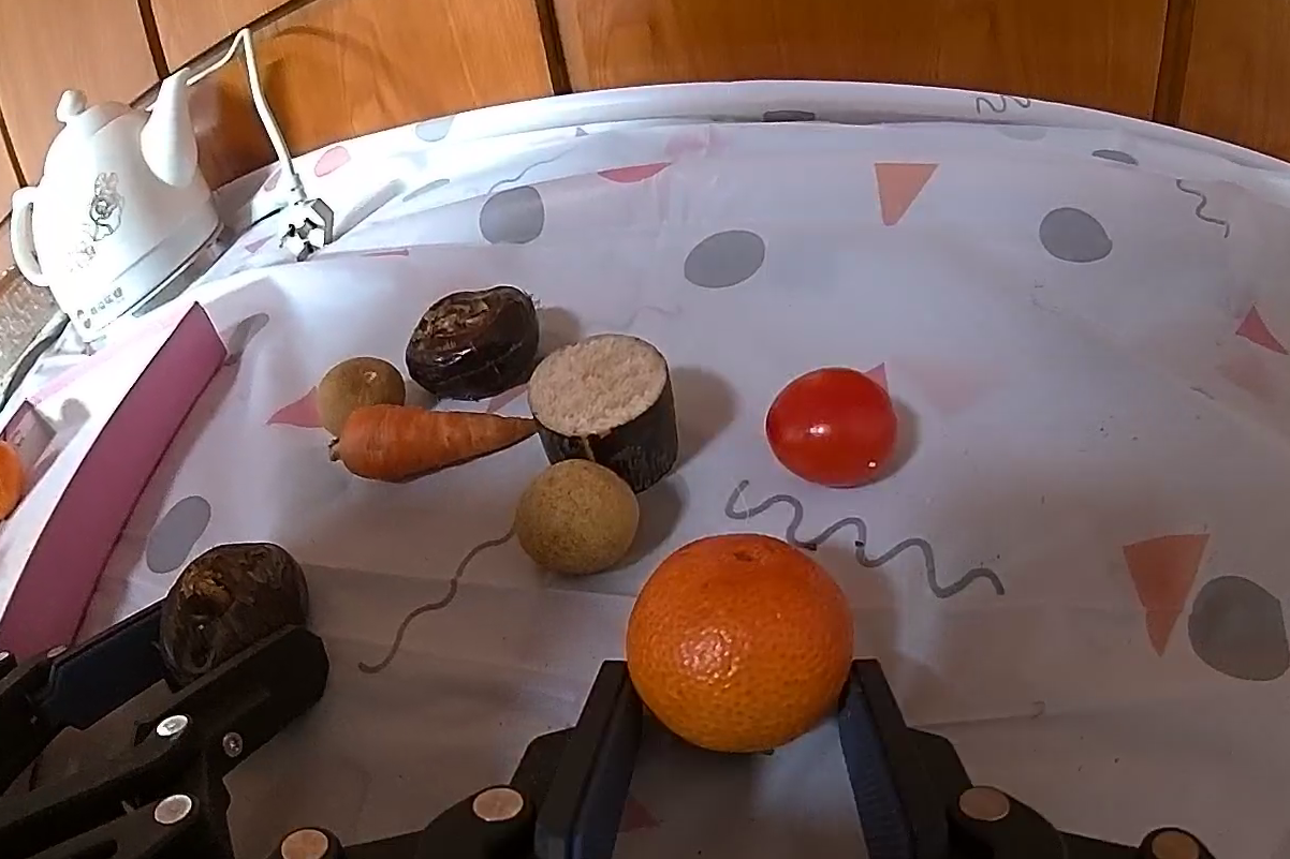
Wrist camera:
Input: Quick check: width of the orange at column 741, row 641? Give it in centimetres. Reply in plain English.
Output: 3.8 cm or so.
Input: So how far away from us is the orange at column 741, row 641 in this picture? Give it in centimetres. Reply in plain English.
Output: Looks like 9.9 cm.
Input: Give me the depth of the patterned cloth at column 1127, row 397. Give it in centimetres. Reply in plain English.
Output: Depth: 17.1 cm.
